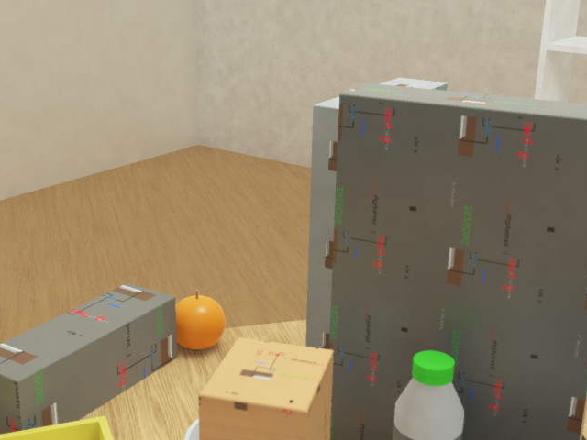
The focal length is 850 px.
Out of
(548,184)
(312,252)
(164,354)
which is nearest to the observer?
(548,184)

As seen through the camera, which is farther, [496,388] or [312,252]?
[312,252]

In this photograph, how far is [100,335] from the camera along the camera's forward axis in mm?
789

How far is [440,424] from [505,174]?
0.615 ft

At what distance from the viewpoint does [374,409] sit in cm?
71.3

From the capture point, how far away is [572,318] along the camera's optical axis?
621 mm

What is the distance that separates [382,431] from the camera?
0.716 metres

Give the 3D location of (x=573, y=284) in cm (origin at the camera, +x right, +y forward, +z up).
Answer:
(20.2, 61.3, -4.7)

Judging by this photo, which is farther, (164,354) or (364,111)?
(164,354)

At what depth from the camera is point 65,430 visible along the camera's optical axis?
0.723 metres

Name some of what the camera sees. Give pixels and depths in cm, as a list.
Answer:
- bottle [429, 401]: 61.9 cm
- box [72, 361]: 76.1 cm

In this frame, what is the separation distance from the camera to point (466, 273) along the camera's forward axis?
644 mm

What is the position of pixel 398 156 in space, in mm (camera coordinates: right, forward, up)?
(79, 639, 48)

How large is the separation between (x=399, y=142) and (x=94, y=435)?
1.199 ft

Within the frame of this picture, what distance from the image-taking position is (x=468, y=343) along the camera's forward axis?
2.167 ft

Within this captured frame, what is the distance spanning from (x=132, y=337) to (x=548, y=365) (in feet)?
1.303

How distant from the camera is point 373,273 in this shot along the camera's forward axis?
67.6 cm

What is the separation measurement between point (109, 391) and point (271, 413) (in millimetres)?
390
